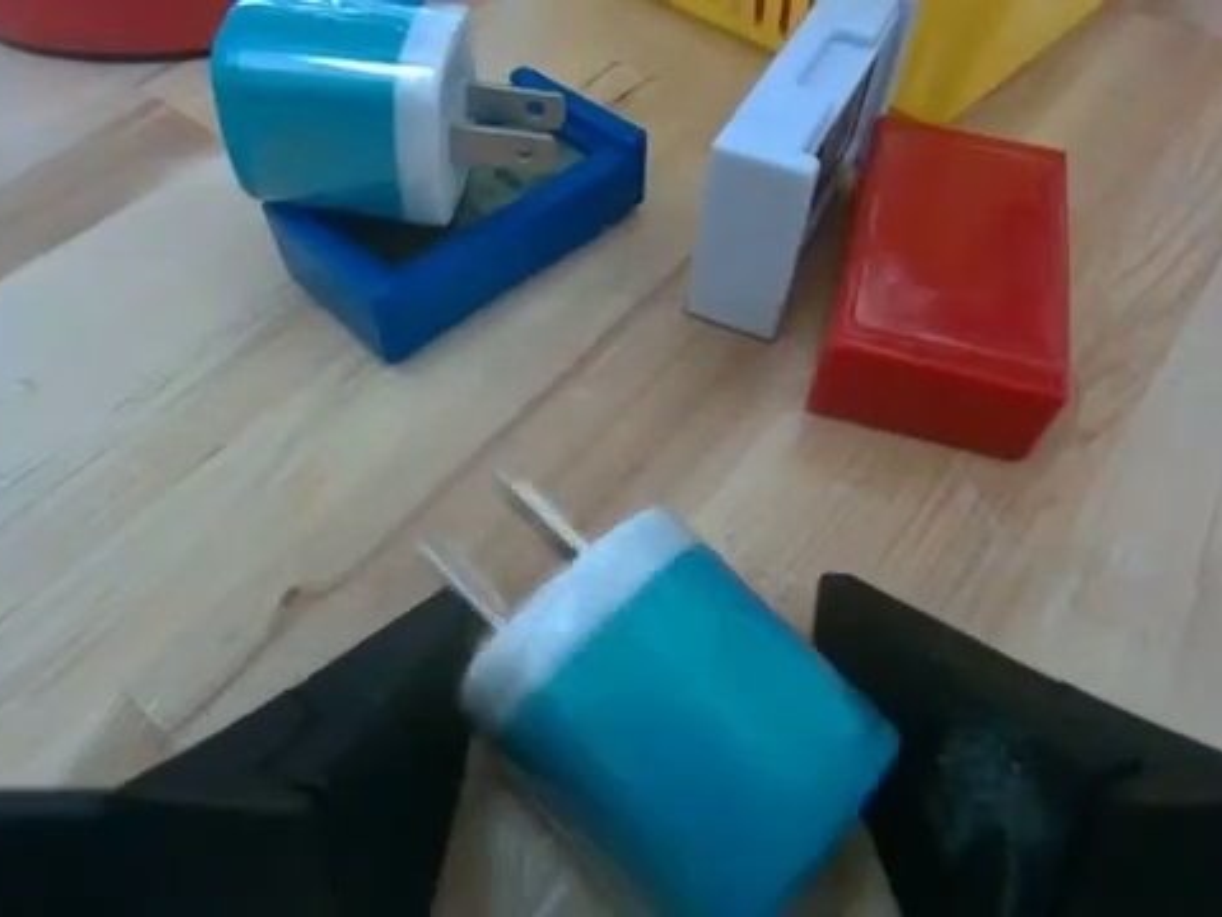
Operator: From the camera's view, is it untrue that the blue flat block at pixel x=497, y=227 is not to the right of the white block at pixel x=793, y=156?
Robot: no
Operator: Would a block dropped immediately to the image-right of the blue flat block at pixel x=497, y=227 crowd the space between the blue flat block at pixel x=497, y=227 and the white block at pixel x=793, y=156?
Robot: yes
